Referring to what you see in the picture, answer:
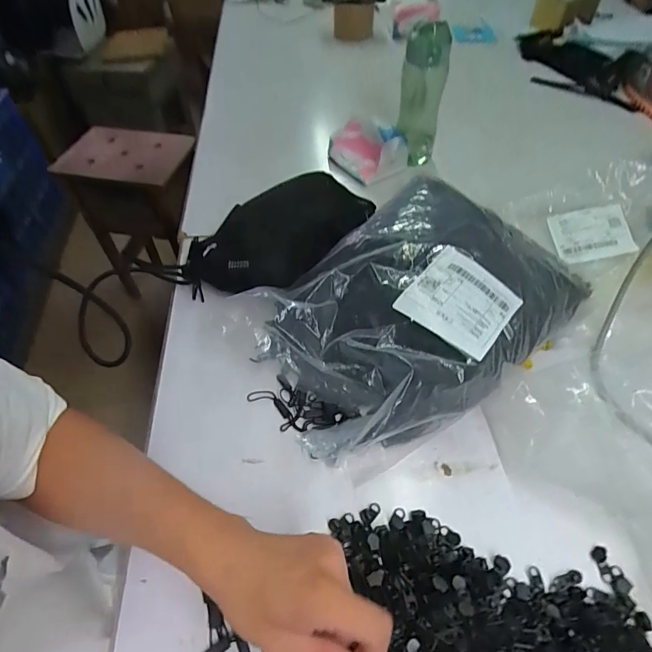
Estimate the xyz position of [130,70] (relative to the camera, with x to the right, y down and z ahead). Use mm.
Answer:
(-746, -973, 1618)

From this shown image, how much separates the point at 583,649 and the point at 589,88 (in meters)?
1.059

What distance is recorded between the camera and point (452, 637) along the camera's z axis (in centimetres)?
33.3

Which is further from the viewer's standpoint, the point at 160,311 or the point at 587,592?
the point at 160,311

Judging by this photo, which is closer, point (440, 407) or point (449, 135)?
point (440, 407)

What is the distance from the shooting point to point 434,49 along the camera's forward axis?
0.629m

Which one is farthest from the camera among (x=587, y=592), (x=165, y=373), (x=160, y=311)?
(x=160, y=311)

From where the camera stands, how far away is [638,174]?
0.603 m

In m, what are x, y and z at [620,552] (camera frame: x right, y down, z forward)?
(0.260, 0.200, 0.375)

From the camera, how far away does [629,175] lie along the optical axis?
602 millimetres

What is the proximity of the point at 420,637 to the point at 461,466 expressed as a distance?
15.6 centimetres

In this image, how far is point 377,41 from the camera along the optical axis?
3.779ft

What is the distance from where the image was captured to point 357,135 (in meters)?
0.725

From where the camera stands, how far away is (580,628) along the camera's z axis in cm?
34.0

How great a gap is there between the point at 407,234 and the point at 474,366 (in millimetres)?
172

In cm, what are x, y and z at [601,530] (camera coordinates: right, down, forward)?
(25.2, 18.7, 38.7)

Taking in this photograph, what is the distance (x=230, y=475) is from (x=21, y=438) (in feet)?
0.618

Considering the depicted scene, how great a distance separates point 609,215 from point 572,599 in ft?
1.661

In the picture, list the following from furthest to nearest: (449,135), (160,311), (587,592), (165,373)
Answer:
(160,311)
(449,135)
(165,373)
(587,592)

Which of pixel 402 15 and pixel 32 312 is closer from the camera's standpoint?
pixel 402 15

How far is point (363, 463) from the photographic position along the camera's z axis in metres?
0.431

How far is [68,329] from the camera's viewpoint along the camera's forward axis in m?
1.554

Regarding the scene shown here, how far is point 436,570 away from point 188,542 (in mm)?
209
